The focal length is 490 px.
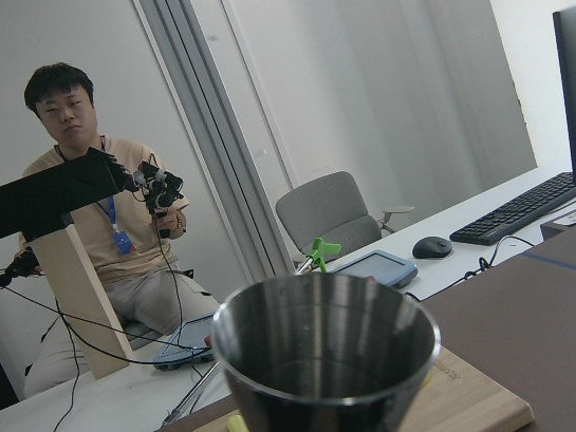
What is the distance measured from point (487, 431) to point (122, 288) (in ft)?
4.397

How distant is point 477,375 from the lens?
0.556 metres

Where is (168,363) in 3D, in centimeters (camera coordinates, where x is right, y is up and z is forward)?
(-25.8, -32.0, 106.1)

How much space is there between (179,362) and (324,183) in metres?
1.447

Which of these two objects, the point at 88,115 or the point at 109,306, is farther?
the point at 88,115

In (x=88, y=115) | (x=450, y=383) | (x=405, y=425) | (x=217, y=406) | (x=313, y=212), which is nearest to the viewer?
(x=405, y=425)

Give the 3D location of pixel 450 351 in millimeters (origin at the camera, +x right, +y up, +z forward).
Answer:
(202, -168, 617)

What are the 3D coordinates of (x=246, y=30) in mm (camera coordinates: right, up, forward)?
(-218, 983, 2584)

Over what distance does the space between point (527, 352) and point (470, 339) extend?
78 mm

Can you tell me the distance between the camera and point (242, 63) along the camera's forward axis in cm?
259.4

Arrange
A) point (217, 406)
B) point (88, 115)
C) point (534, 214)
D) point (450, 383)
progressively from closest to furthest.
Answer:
1. point (450, 383)
2. point (217, 406)
3. point (534, 214)
4. point (88, 115)

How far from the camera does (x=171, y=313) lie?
1486mm

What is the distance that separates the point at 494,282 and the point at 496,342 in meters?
0.193

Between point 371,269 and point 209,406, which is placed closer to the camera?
point 209,406

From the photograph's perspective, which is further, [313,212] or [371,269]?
[313,212]

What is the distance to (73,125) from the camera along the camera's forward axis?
1554mm

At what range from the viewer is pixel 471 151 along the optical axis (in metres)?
2.553

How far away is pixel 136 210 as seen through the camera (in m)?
1.664

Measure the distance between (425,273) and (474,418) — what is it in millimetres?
718

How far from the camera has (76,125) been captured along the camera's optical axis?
1.561 metres

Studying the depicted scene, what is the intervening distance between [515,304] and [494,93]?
6.149 ft

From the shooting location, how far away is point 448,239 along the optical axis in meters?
1.380

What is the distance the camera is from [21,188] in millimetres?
1069
